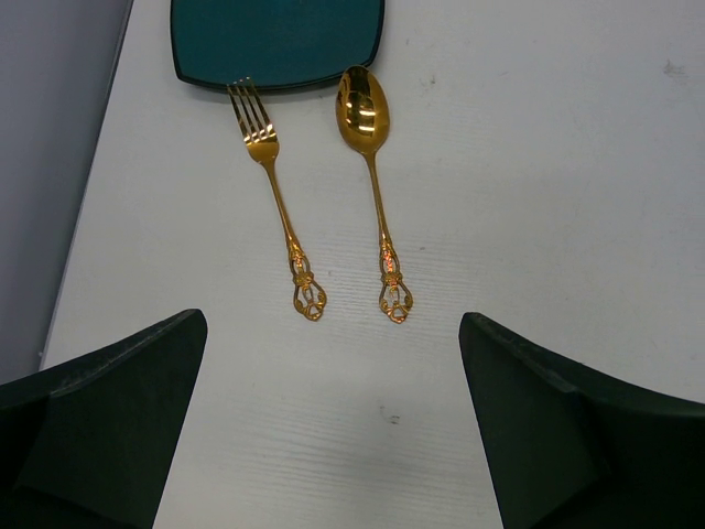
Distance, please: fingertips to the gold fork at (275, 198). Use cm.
22.0 centimetres

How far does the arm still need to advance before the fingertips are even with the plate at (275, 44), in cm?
29.1 centimetres

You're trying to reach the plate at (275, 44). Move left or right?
left

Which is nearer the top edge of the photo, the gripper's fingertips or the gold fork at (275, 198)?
the gold fork at (275, 198)

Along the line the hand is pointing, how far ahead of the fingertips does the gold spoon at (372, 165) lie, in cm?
20.5 centimetres

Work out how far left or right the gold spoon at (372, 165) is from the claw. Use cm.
2.4 centimetres to the right

